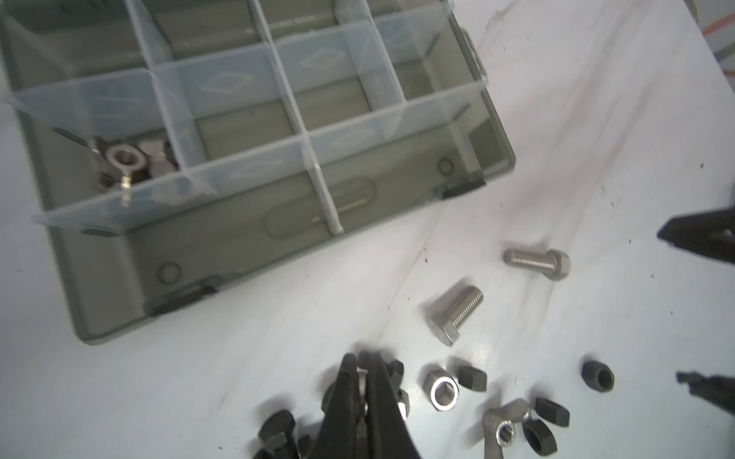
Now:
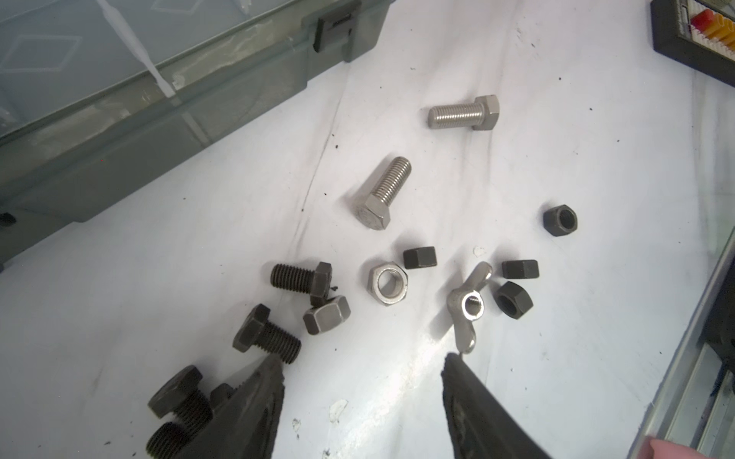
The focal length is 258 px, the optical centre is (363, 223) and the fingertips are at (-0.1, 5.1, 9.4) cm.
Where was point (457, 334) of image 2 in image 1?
[487, 451]
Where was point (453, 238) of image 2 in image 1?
[501, 363]
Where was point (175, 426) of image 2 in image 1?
[270, 455]
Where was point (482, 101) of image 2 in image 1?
[556, 256]
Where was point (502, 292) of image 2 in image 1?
[532, 427]
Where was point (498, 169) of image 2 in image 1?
[553, 312]
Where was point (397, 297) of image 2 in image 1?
[447, 406]
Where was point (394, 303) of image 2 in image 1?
[443, 410]
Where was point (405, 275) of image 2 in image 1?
[457, 390]
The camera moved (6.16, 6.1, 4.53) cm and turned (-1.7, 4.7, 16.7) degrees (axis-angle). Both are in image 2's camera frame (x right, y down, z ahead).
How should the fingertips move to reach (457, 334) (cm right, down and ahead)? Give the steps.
Match in image 1: (487, 451)
Lens distortion: small
With the camera's turn undone = (487, 451) rotated by (1.7, -4.7, -16.7) degrees = (514, 390)
Disparity in x = 514 - 457 = 57 px
Pixels from centre = 514 - 363 = 151 px
Depth = (focal length * move right - pixels from centre * move ahead) / disparity = (258 * 6.16 - 151 * 4.53) / 57 = (1589.28 - 684.03) / 57 = 905.25 / 57 = 15.9 cm
Right of the camera: about 5.8 cm
Down from the camera: about 6.5 cm
From the fingertips = (right, down, depth) - fingertips = (5.8, 6.5, 15.9) - (-0.1, 5.1, 9.4) = (5.9, 1.4, 6.5) cm
Between the fingers? no
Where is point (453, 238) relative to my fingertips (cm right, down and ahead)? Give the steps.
Match in image 1: (501, 363)
Lens distortion: small, but non-square pixels can throw off triangulation
Depth: about 19.1 cm
Right of the camera = (x - centre x) * depth / focal length = (453 - 363) * 19.1 / 258 = 6.7 cm
Down from the camera = (y - centre y) * depth / focal length = (238 - 223) * 19.1 / 258 = 1.1 cm
From the fingertips = (right, down, depth) - fingertips = (6.7, 1.1, 19.1) - (-0.1, 5.1, 9.4) = (6.8, -4.0, 9.7) cm
Between the fingers? no
